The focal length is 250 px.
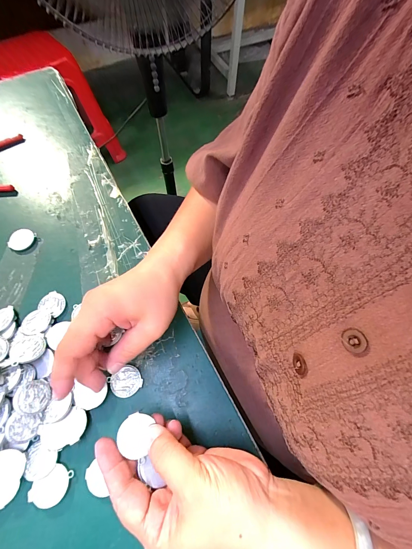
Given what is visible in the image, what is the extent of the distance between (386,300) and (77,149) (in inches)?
17.16

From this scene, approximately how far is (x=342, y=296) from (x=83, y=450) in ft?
0.817

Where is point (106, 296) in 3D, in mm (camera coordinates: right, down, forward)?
(-76, 16, 194)

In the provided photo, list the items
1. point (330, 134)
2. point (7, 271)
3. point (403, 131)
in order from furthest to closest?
point (7, 271), point (330, 134), point (403, 131)

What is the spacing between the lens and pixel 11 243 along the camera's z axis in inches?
12.36

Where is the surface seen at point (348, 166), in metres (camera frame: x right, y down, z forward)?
(0.078, -0.060, 0.140)

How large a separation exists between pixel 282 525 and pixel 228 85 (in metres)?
2.047

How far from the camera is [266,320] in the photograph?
179 mm

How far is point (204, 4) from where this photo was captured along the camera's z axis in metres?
0.409

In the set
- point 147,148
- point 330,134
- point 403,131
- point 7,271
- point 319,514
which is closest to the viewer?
point 403,131

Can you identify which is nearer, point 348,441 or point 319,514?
point 348,441

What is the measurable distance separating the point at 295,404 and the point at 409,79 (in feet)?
0.608

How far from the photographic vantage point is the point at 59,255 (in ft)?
1.024

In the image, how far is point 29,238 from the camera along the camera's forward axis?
12.50 inches

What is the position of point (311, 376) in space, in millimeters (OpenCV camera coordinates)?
(62, 60, 150)

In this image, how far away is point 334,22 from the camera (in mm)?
140

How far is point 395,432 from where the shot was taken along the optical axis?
12.1cm

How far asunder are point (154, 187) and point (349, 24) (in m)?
1.312

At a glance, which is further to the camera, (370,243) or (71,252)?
(71,252)

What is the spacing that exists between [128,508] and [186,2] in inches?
24.01

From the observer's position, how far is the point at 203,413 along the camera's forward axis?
0.240 meters

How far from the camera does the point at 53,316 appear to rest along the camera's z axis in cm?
27.7
